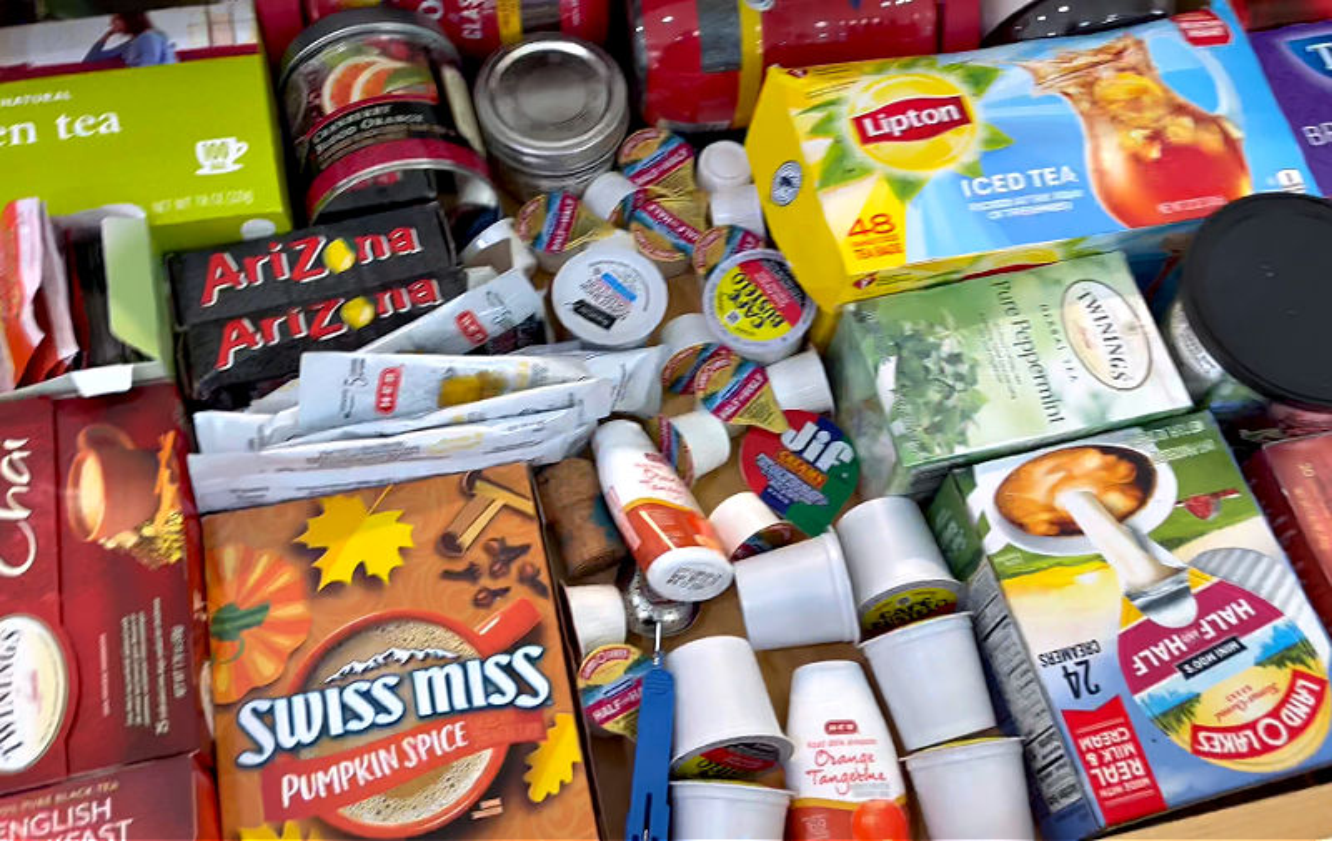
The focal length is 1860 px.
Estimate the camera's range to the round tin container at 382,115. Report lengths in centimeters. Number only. 74.7
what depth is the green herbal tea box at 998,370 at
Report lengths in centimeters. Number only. 70.5
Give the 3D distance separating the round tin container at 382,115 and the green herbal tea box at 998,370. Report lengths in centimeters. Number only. 26.4
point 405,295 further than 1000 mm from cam Nope
